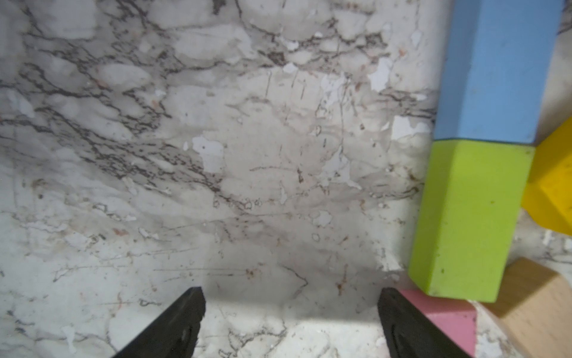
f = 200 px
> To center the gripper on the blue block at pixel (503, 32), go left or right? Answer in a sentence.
With respect to the fingers, the blue block at pixel (503, 32) is located on the right.
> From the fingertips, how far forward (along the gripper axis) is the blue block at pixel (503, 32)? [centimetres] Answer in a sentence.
The axial distance from the jaws to the blue block at pixel (503, 32) is 2.3 cm.
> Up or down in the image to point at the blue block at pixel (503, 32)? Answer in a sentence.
In the camera picture, the vertical way to aim at the blue block at pixel (503, 32) is up.
